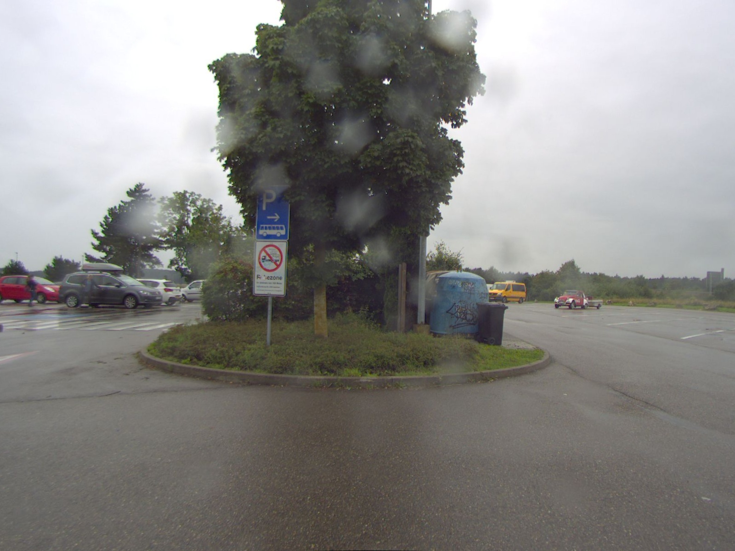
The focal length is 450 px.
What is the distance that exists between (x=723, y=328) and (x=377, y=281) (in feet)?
50.8

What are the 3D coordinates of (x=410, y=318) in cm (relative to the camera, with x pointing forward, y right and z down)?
(1204, 115, 111)

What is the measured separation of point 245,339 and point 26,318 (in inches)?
791

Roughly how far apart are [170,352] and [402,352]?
4023 mm

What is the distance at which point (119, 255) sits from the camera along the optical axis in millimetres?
57946

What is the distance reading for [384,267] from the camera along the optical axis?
12.0 metres

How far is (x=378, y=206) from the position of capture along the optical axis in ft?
25.0

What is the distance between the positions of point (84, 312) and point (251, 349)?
60.7 ft

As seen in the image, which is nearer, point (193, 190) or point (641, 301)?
point (641, 301)

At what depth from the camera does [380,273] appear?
1318 centimetres

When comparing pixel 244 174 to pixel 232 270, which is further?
pixel 232 270

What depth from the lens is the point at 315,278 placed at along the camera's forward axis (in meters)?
8.26

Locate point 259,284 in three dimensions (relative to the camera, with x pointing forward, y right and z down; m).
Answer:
(7.69, -1.84, 0.14)

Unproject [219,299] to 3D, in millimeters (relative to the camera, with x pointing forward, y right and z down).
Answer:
(11822, -3851, 599)

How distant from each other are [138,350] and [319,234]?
3.83 metres

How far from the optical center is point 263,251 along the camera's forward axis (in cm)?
767

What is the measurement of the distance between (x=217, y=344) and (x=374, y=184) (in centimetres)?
352

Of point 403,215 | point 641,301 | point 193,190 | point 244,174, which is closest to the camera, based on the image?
point 244,174

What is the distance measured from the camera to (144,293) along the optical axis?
73.1 feet

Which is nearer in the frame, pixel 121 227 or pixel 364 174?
pixel 364 174

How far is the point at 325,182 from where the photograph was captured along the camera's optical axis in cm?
744

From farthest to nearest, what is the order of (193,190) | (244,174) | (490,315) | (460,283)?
(193,190) → (460,283) → (490,315) → (244,174)

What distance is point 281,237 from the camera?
7631 mm
